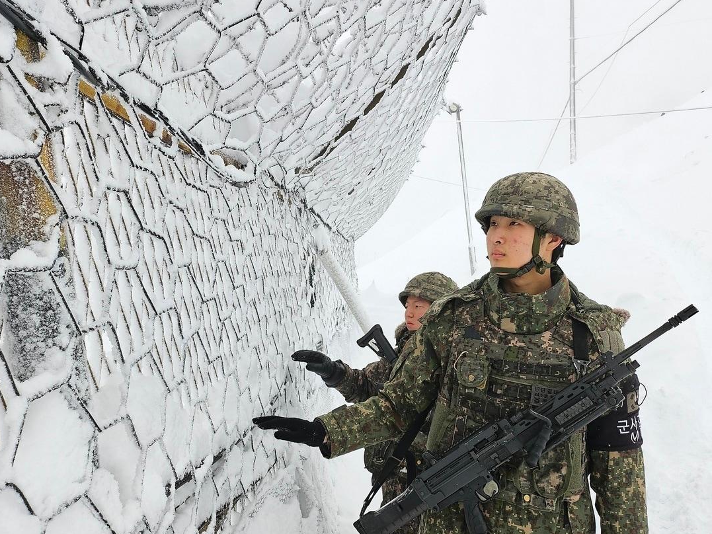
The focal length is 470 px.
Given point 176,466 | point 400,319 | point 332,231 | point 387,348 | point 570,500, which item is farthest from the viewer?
point 400,319

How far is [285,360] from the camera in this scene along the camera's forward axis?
2.06 meters

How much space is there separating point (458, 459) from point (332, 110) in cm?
119

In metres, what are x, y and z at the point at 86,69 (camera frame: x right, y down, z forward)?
(-0.43, -0.31, 0.71)

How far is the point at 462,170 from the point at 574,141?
20.7 ft

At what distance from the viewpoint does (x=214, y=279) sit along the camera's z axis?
1301mm

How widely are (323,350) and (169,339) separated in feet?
6.89

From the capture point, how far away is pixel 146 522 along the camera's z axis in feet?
2.75

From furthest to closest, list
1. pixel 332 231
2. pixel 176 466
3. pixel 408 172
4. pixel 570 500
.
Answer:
pixel 408 172, pixel 332 231, pixel 570 500, pixel 176 466

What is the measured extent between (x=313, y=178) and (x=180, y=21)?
1.60 metres

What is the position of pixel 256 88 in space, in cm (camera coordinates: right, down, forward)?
(-27, -47, 122)

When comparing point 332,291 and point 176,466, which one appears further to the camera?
point 332,291

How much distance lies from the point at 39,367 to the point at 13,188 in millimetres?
251

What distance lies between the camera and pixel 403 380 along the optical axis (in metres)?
1.55

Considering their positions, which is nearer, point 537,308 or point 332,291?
point 537,308

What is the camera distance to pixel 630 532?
1.32 metres

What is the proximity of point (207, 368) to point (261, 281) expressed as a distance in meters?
0.56

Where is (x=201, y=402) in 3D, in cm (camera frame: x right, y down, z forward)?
(-38, 33, 115)

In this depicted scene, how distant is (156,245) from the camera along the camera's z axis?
100cm

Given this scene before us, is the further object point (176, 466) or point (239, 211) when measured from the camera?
point (239, 211)

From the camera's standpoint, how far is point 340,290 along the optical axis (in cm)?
285

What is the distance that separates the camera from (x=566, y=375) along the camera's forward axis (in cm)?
135

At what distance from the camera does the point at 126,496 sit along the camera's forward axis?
80cm
